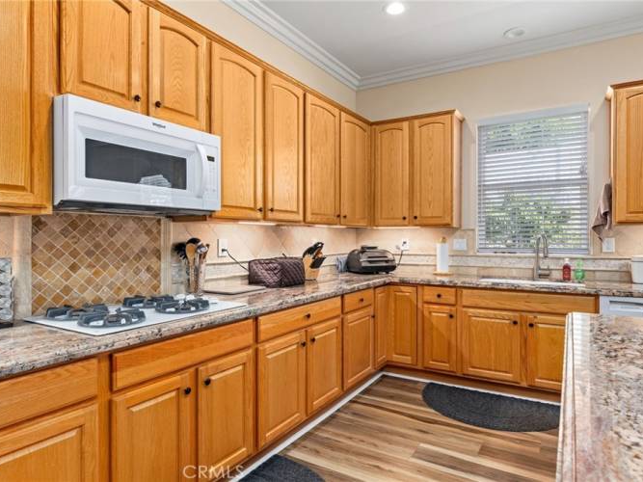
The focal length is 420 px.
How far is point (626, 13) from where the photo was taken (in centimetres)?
318

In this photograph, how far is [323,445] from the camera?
8.20 feet

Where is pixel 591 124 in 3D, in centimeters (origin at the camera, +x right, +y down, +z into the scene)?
(224, -96, 350)

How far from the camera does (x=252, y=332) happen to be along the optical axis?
6.97ft

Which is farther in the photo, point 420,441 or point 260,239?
point 260,239

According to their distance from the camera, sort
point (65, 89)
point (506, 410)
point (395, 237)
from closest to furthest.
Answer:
point (65, 89) → point (506, 410) → point (395, 237)

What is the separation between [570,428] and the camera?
0.73 meters

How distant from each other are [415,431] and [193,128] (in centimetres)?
224

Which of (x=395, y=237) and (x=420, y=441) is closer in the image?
(x=420, y=441)

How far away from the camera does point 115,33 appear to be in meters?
1.88

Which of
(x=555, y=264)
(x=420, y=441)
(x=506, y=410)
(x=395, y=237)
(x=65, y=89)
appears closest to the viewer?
(x=65, y=89)

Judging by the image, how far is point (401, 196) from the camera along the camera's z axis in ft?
13.2

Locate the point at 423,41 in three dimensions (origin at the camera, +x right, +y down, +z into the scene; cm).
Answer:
(88, -172, 365)

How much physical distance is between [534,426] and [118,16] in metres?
3.28

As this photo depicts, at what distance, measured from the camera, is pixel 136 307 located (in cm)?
205

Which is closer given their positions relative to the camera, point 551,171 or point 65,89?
point 65,89

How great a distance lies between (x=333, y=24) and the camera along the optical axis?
3374 mm

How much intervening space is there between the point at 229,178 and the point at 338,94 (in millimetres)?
2289

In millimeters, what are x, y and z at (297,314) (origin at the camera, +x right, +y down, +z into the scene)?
(-139, 426, 2458)

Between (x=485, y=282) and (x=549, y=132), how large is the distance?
152 centimetres

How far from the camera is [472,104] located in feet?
13.1

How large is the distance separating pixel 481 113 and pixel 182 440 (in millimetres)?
3639

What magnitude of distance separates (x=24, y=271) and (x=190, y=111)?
1076 millimetres
